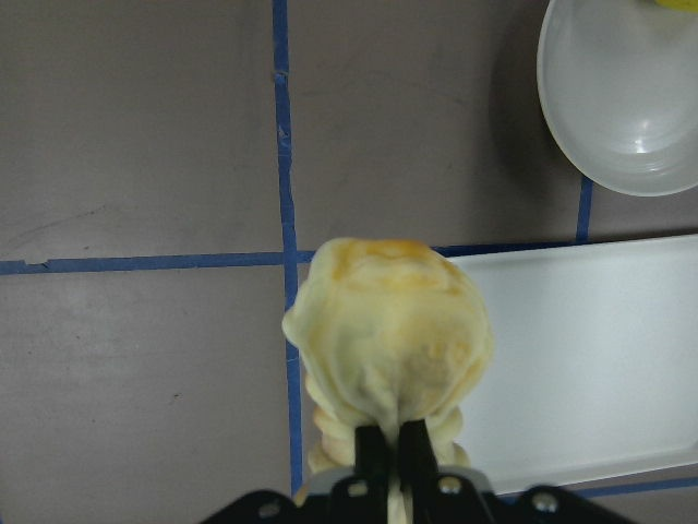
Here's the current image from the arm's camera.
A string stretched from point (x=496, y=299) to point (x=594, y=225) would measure 100 millimeters.
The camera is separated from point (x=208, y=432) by 413 millimeters.
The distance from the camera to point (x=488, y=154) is 387 millimeters.
